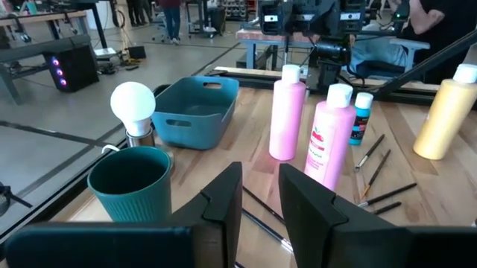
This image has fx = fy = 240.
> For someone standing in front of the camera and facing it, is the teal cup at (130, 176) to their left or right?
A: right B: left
A
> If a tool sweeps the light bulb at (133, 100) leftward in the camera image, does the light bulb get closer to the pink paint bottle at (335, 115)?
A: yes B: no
B
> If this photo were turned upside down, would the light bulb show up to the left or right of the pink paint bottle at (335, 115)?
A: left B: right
B
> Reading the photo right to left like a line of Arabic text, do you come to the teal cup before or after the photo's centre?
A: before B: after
B
